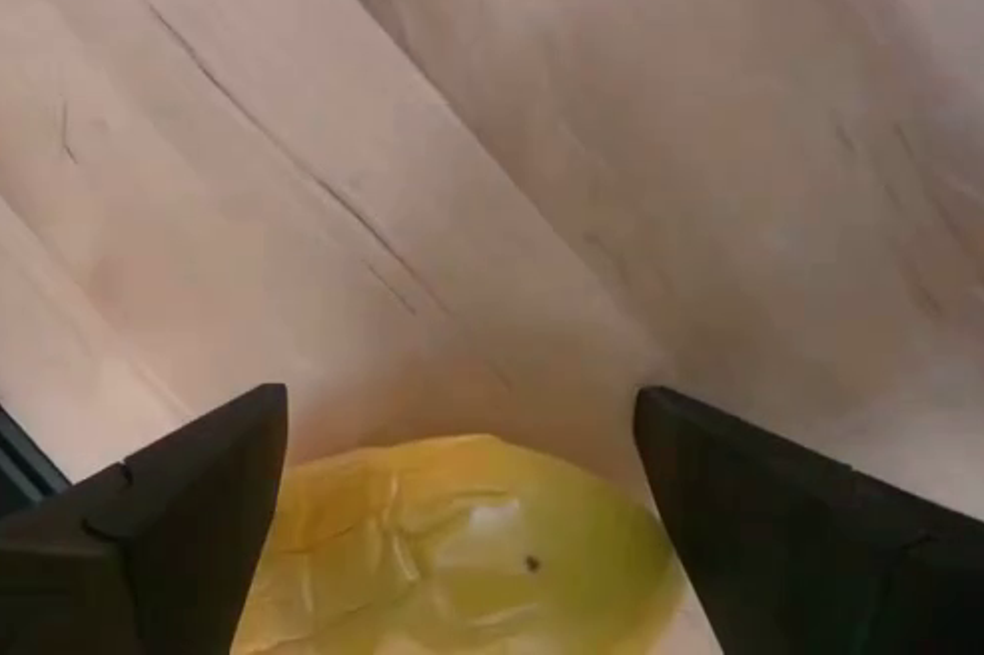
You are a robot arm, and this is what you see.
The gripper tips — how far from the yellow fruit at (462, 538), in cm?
2.1 cm

